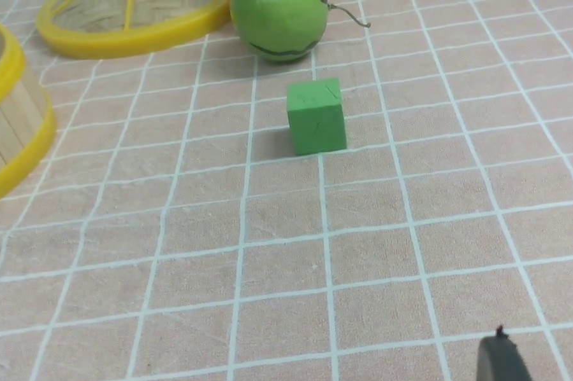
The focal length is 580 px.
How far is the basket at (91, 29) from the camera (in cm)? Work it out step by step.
Physical span ≈ 16.9 cm
Edge pixels: (37, 29), (216, 29)
Apparent span = 216 − 37 = 179 px
Depth = focal length × physical span ÷ apparent span = 580 × 16.9 ÷ 179 = 54.8 cm
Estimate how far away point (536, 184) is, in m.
0.328
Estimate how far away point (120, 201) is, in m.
0.371
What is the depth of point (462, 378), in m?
0.249
